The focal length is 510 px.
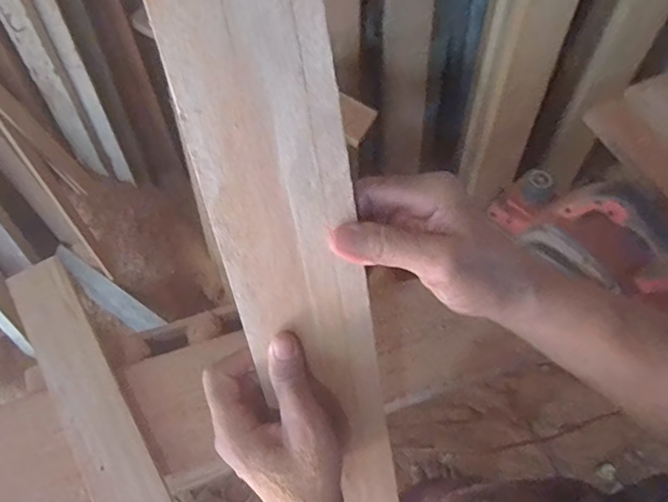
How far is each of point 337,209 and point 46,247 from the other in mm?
1038

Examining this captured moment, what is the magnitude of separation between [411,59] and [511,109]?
237 mm

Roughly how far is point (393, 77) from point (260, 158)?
36.98 inches

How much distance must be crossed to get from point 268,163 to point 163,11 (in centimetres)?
9.1

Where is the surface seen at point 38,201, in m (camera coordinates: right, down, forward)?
(-0.626, -0.104, 1.041)

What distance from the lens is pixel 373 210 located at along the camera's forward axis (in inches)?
13.23

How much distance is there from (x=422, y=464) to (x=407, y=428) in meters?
0.10

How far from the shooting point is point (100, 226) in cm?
112.3

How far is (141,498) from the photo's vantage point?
22.34 inches

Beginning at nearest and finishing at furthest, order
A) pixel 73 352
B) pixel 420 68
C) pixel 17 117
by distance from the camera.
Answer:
1. pixel 73 352
2. pixel 17 117
3. pixel 420 68

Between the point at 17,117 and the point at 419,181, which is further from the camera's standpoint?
the point at 17,117

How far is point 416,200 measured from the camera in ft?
1.05

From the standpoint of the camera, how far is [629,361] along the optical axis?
0.34 metres

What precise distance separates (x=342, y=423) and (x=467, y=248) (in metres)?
0.17

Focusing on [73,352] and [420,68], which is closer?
[73,352]

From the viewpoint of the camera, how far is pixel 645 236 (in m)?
0.63

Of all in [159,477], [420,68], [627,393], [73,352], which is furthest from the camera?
[420,68]

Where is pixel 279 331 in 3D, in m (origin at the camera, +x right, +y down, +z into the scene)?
(-0.038, 0.054, 0.338)

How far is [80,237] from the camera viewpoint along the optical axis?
109.4 cm

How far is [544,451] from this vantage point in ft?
4.37

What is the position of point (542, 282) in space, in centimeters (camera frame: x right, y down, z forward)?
(12.9, 2.0, 33.0)

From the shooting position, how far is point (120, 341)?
681mm

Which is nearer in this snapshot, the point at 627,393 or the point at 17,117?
the point at 627,393
